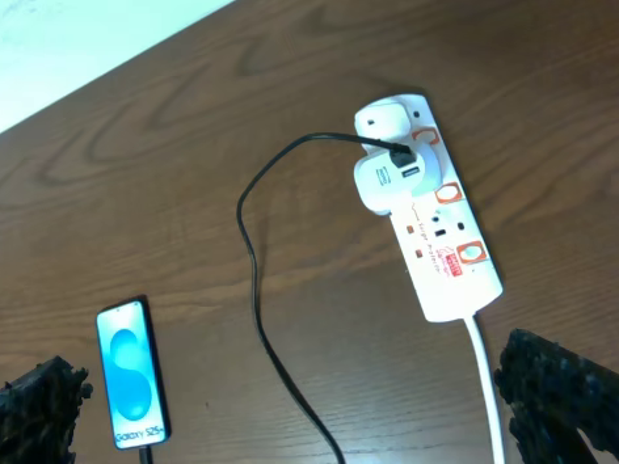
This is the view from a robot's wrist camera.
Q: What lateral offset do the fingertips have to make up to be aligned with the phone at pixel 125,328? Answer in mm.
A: left: 173
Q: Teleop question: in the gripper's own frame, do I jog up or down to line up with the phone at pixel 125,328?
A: down
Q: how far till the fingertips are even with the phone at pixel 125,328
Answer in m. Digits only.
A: 0.328
